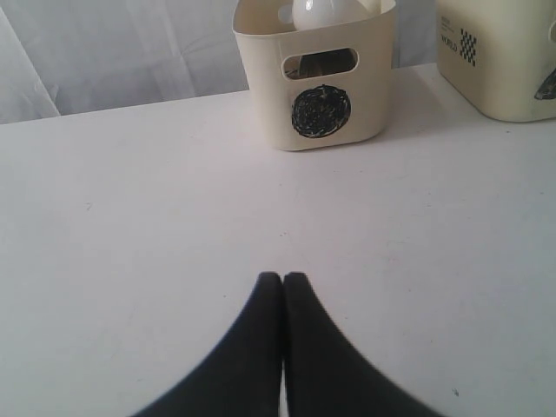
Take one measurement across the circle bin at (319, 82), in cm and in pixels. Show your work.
Actual span ~ 15.9 cm
Edge pixels: (247, 75), (391, 75)
Apparent span = 391 - 247 = 144 px
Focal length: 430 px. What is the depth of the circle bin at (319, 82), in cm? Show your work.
Depth = focal length * actual span / apparent span = 430 * 15.9 / 144 = 47.5 cm
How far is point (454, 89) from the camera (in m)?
0.595
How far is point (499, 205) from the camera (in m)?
0.385
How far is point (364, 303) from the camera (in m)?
0.316
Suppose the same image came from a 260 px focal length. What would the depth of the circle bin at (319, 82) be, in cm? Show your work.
Depth = focal length * actual span / apparent span = 260 * 15.9 / 144 = 28.7 cm
